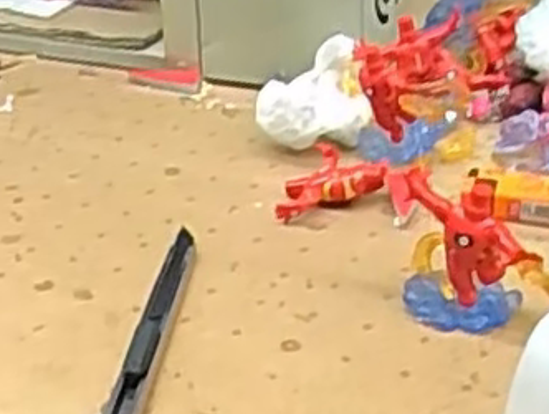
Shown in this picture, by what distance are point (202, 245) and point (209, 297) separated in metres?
0.03

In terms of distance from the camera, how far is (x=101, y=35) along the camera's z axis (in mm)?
623

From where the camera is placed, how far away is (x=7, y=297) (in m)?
0.41

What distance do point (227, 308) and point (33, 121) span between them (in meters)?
0.20

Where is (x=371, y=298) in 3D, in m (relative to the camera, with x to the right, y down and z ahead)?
(0.034, 0.033, 0.403)

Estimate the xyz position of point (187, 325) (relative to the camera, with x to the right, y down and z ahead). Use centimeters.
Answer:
(-3.0, 4.1, 39.1)

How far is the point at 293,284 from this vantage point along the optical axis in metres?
0.41

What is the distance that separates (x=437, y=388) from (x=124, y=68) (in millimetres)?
307

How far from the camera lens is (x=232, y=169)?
0.50m

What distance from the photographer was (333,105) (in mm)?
509

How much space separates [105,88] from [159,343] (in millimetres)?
247

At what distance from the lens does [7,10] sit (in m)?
0.66

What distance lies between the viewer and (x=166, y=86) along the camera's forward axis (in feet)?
1.90

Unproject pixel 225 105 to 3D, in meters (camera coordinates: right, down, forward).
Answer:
(-0.025, -0.051, 0.560)

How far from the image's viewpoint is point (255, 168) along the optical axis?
0.50 m

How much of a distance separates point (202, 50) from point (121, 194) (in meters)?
0.13

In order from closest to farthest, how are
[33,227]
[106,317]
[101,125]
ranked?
[106,317], [33,227], [101,125]

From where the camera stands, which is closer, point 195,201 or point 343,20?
point 195,201

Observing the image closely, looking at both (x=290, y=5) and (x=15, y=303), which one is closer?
(x=15, y=303)

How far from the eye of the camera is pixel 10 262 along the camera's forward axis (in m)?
0.44

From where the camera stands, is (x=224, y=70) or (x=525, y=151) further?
(x=224, y=70)

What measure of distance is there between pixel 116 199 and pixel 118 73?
0.14m

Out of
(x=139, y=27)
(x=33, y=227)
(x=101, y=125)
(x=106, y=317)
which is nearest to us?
(x=106, y=317)
